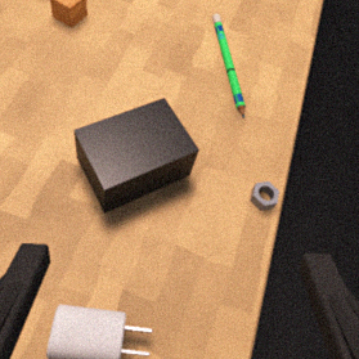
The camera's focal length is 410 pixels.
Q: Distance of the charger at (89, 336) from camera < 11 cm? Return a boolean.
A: False
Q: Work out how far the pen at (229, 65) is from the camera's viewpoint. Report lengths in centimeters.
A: 38.3 cm.
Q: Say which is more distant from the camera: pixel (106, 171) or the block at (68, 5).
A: The block at (68, 5).
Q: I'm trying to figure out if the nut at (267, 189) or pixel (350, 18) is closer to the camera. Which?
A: The nut at (267, 189).
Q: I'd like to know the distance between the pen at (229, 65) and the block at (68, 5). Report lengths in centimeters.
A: 16.1 cm.
